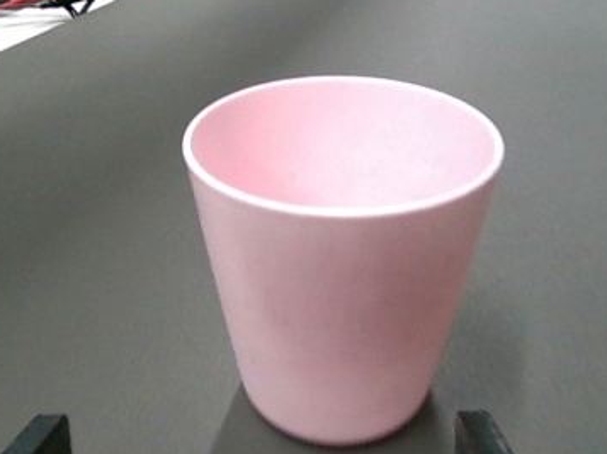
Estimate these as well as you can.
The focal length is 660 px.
Question: What's the real length of the pink cup, longest dimension?
Answer: Looks like 0.096m.

Question: From this photo, how wide is the pink cup?
Answer: Around 0.065m, I'd say.

Question: Give me the range from the camera to the pink cup.
Answer: 0.195m or so.

